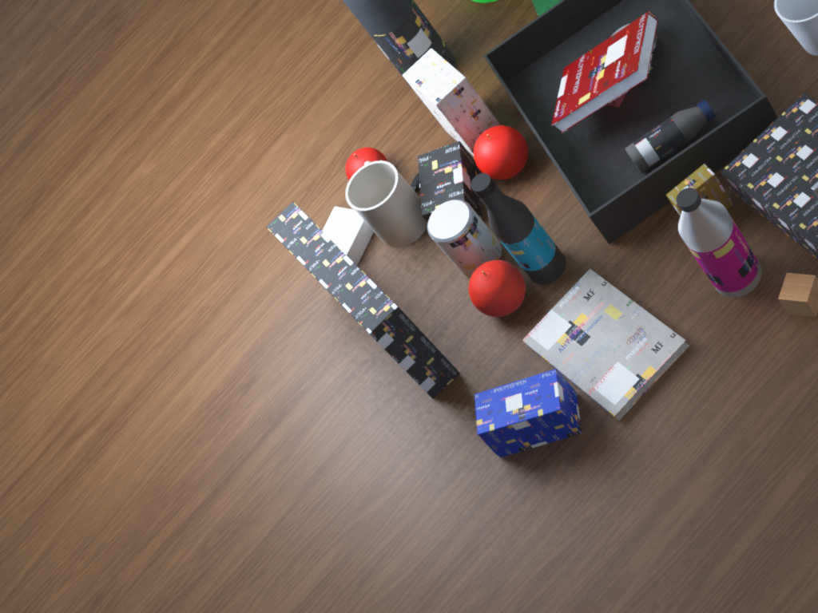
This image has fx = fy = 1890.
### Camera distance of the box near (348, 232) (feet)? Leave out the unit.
9.7

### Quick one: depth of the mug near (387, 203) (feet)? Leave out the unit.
9.4

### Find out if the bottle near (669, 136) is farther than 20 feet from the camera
no

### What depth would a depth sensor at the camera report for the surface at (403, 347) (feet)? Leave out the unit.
8.7

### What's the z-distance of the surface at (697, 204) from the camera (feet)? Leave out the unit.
8.1

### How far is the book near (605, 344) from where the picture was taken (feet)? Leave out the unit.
8.7

